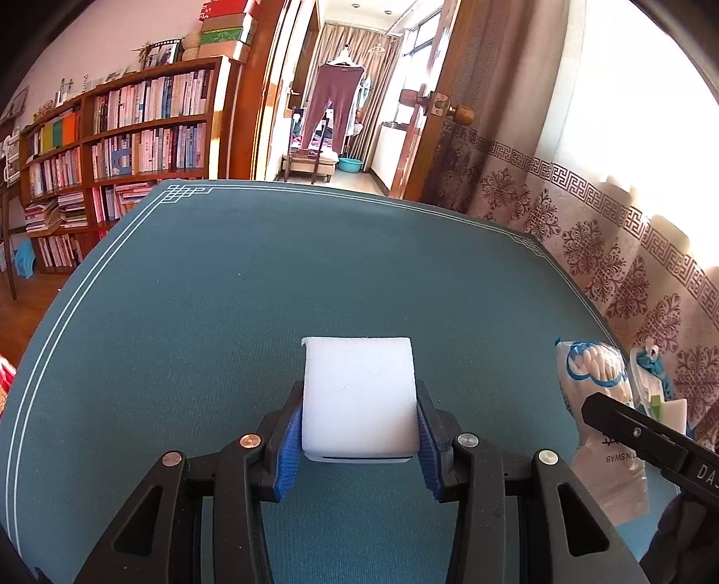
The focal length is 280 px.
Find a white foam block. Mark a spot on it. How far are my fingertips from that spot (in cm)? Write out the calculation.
Where the fingertips would meet: pixel (361, 388), depth ~ 13.1 cm
White foam block: pixel (360, 394), depth ~ 10.2 cm
Forward = object depth - fingertip depth = 10.2 - 13.1 = -2.9 cm
Right of the fingertips ~ 0.0 cm
Down from the fingertips ~ -0.5 cm
Total distance = sqrt(forward**2 + right**2 + down**2) = sqrt((-2.9)**2 + 0.0**2 + (-0.5)**2) = 2.9 cm
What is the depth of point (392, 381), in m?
0.11
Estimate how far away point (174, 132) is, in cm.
78.6
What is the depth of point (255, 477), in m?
0.07
